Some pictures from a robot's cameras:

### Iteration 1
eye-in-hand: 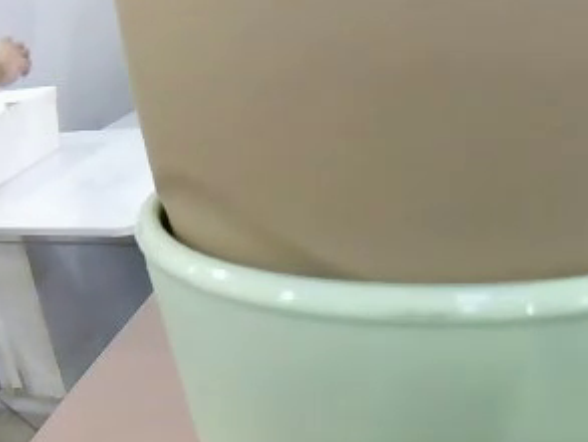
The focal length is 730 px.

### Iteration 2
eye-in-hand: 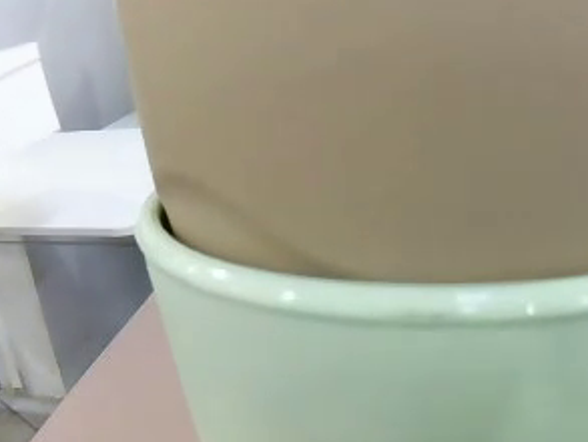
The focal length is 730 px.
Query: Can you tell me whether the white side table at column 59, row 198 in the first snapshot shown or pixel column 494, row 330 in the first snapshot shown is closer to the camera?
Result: Of the white side table at column 59, row 198 in the first snapshot shown and pixel column 494, row 330 in the first snapshot shown, the camera is closer to pixel column 494, row 330 in the first snapshot shown.
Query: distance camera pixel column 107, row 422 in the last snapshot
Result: The estimated depth of pixel column 107, row 422 in the last snapshot from the camera is 654 millimeters.
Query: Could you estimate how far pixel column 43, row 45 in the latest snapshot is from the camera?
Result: The camera sees pixel column 43, row 45 in the latest snapshot at a depth of 2070 millimeters.
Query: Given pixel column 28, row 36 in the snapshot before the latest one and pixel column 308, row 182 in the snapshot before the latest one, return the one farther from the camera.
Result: For pixel column 28, row 36 in the snapshot before the latest one versus pixel column 308, row 182 in the snapshot before the latest one, the deeper object is pixel column 28, row 36 in the snapshot before the latest one.
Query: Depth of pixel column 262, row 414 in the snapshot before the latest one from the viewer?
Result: Pixel column 262, row 414 in the snapshot before the latest one appears at a camera distance of 71 millimeters.
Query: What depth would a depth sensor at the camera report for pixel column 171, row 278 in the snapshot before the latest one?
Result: Pixel column 171, row 278 in the snapshot before the latest one is at a depth of 72 millimeters.
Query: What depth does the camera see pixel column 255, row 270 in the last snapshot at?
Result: The photo places pixel column 255, row 270 in the last snapshot at a depth of 67 millimeters.
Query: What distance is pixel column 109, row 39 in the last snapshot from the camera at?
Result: Seen from the camera, pixel column 109, row 39 in the last snapshot lies at a depth of 2421 millimeters.
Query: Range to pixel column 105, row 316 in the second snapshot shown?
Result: The camera is separated from pixel column 105, row 316 in the second snapshot shown by 2474 millimeters.
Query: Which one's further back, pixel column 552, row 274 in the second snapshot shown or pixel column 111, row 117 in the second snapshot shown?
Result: Between pixel column 111, row 117 in the second snapshot shown and pixel column 552, row 274 in the second snapshot shown, the one that lies farther from the camera is pixel column 111, row 117 in the second snapshot shown.
